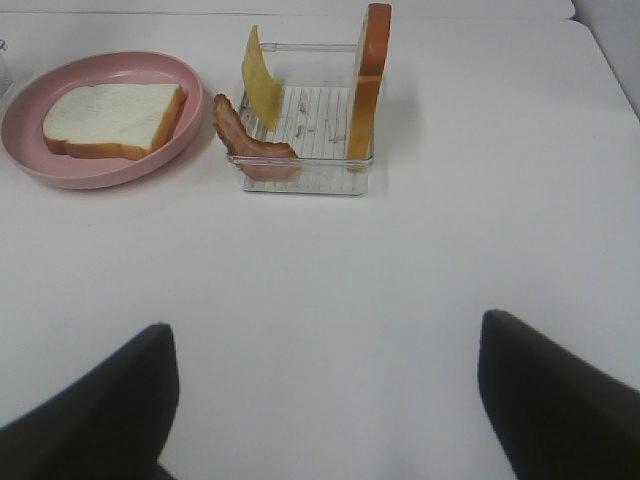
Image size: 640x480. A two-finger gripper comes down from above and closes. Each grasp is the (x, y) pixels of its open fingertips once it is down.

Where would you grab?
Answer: [[291, 193], [302, 151]]

